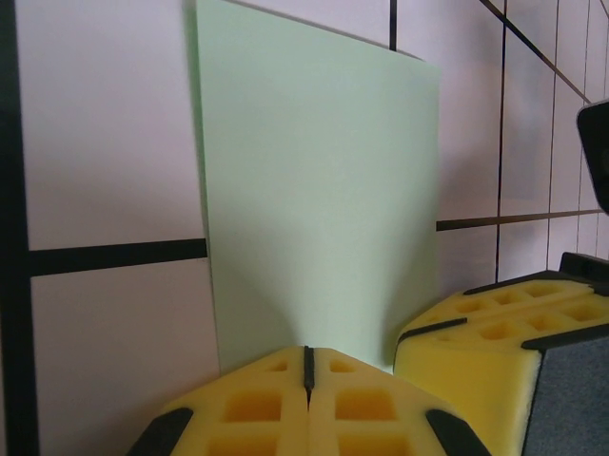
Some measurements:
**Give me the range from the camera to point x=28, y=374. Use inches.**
Approximately 2.3 inches.

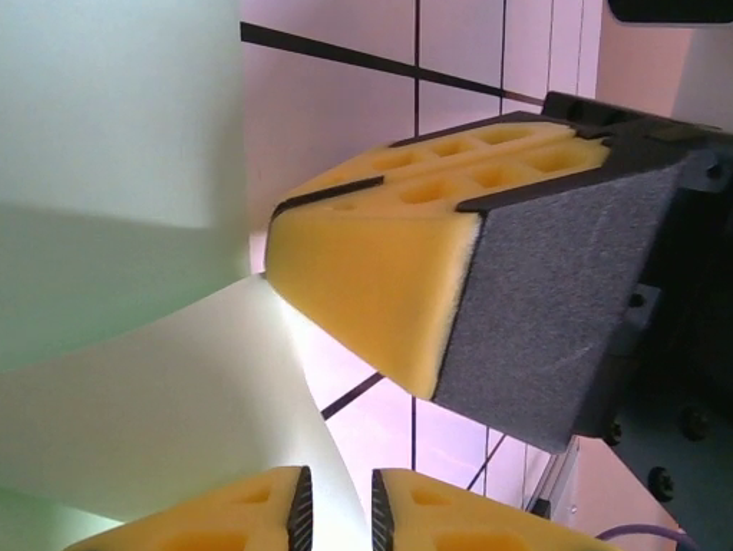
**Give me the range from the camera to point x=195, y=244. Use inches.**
Approximately 4.5 inches.

